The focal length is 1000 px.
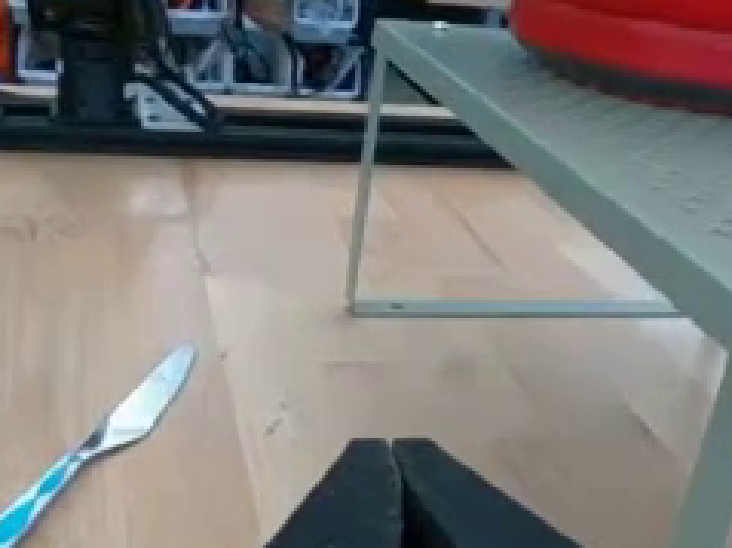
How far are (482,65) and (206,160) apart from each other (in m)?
0.384

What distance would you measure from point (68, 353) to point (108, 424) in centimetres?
6.6

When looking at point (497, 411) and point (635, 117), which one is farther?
point (497, 411)

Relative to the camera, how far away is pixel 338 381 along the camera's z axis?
1.513 ft

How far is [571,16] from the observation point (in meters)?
0.371

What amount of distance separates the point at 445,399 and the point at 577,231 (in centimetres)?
27.4

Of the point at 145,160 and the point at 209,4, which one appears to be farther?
the point at 209,4

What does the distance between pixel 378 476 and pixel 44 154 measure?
2.199 feet

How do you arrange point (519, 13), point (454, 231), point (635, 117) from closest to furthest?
point (635, 117), point (519, 13), point (454, 231)

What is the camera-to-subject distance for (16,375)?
1.402 feet

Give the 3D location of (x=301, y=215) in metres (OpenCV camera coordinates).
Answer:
(-0.045, -0.039, 0.662)

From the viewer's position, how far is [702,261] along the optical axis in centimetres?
22.7

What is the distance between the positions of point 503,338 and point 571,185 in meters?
0.256

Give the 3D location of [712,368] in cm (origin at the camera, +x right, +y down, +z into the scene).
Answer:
(17.9, 5.0, 52.8)

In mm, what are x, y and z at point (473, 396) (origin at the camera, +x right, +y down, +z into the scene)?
(49, 58, 466)

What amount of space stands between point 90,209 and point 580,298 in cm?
30.8

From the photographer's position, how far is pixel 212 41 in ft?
8.052

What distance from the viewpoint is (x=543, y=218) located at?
0.715 meters

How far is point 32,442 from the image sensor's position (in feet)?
1.259

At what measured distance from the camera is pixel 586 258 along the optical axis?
0.649 meters

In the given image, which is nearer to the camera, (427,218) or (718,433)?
(718,433)

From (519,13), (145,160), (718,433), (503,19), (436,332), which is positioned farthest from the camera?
(503,19)

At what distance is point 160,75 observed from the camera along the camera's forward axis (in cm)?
75.1
